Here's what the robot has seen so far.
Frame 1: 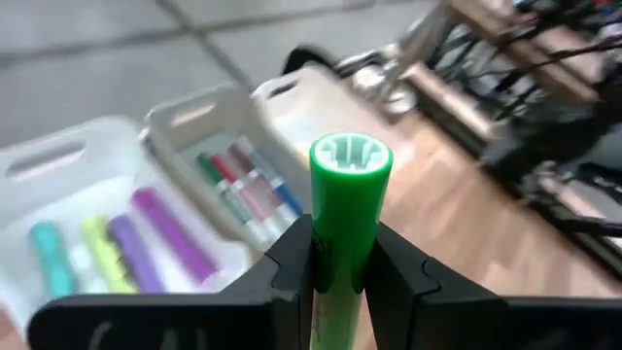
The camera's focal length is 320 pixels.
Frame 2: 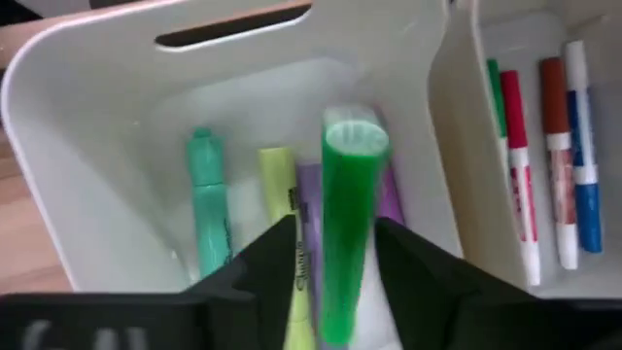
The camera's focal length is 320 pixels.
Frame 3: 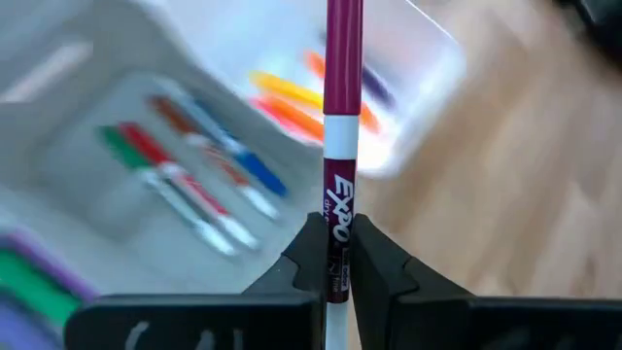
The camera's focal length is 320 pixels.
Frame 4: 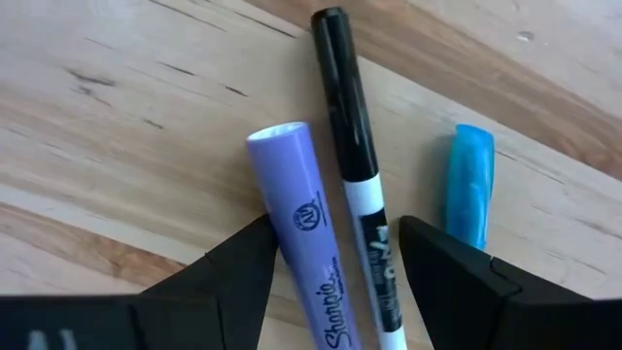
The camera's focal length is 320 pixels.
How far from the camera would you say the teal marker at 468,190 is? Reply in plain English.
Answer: The range from the camera to the teal marker at 468,190 is 0.3 ft.
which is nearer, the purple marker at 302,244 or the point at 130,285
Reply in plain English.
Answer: Of the purple marker at 302,244 and the point at 130,285, nearest the camera position is the purple marker at 302,244.
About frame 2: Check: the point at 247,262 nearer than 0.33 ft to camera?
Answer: Yep
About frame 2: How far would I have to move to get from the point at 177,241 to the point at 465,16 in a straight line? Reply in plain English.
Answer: Straight-line distance, the point at 177,241 to the point at 465,16: 0.5 ft.
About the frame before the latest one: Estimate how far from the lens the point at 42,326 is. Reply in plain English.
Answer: The camera depth at the point at 42,326 is 0.6 ft.
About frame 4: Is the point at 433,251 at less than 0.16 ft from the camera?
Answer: Nope
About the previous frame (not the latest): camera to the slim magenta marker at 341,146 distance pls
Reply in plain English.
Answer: The distance from the camera to the slim magenta marker at 341,146 is 0.3 ft.
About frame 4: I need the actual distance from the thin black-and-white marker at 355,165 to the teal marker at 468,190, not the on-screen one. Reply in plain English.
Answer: The vector from the thin black-and-white marker at 355,165 to the teal marker at 468,190 has a length of 0.1 ft.
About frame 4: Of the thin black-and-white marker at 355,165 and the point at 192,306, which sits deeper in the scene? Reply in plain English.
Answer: Out of the thin black-and-white marker at 355,165 and the point at 192,306, the one further from the camera is the thin black-and-white marker at 355,165.
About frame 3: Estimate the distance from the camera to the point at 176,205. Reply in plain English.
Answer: The distance from the camera to the point at 176,205 is 0.8 ft.
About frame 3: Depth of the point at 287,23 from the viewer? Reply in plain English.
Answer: From the lens, the point at 287,23 is about 1.0 ft away.
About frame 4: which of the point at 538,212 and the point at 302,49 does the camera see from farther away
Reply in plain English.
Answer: Of the pair the point at 538,212 and the point at 302,49, the one farther out is the point at 538,212.
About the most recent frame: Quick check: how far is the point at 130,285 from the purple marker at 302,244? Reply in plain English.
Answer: As the crow flies, the point at 130,285 to the purple marker at 302,244 is 0.3 ft.
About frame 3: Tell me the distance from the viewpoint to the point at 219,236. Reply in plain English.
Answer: Looking through the camera, the point at 219,236 is about 0.8 ft away.
